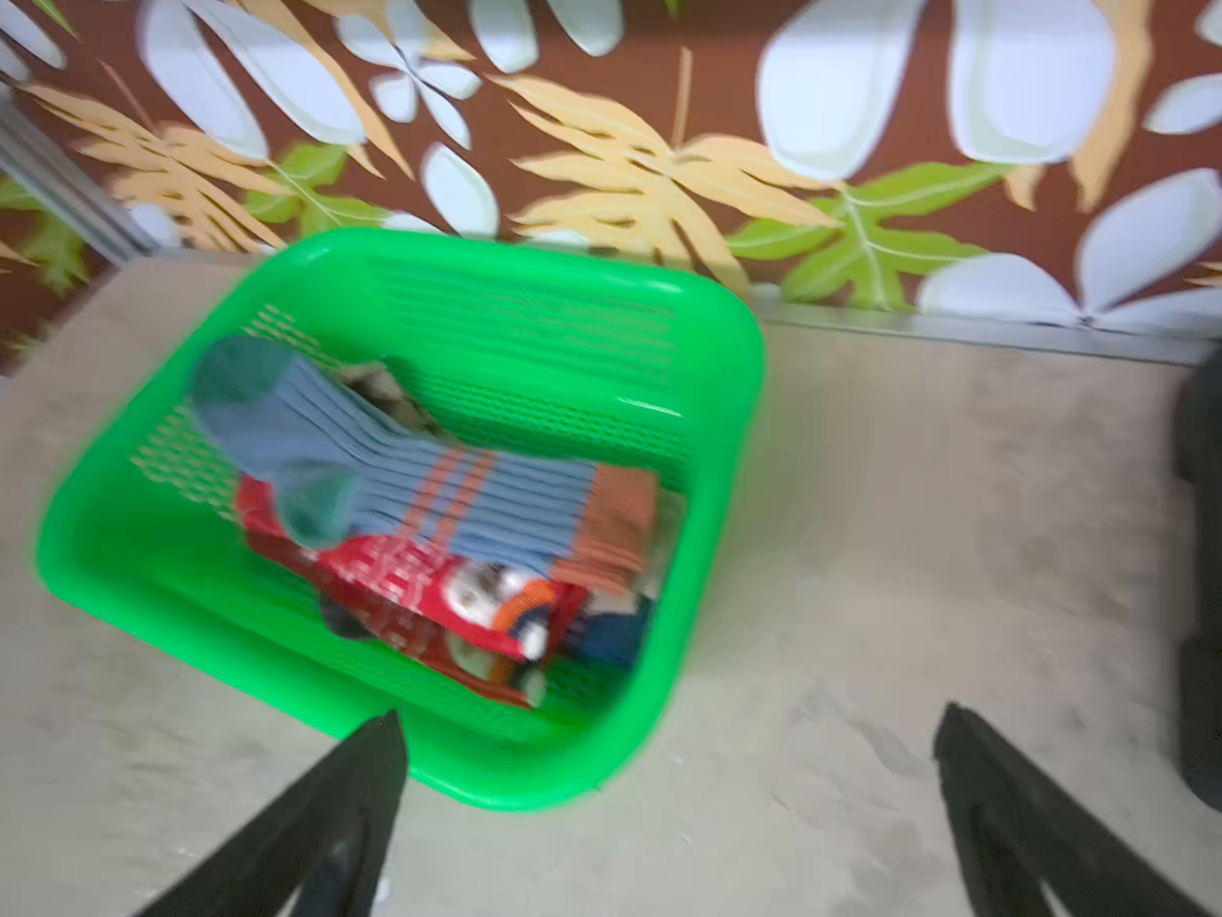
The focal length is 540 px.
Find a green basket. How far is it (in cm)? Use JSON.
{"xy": [567, 355], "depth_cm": 39.6}
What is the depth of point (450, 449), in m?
0.337
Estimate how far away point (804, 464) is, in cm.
35.7
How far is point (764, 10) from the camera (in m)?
0.300
